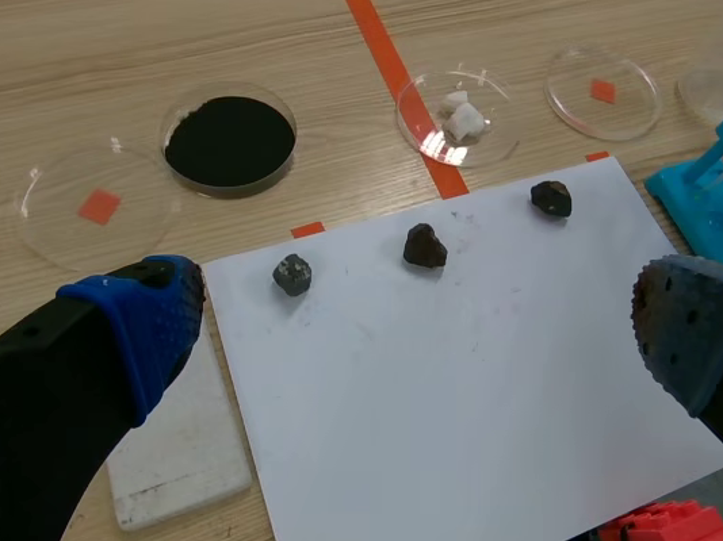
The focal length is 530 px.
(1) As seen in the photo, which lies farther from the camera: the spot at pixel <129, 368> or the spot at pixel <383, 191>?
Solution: The spot at pixel <383, 191> is the farther one.
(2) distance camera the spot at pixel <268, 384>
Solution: Around 28.8 cm.
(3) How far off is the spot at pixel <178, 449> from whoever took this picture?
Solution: Maybe 25.7 cm.
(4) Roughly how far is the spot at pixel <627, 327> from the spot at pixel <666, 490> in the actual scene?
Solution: Roughly 9.4 cm in a straight line.
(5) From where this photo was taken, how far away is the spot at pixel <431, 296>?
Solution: I'd say 31.8 cm.
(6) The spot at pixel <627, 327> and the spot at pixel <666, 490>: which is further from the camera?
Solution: The spot at pixel <627, 327> lies farther out.
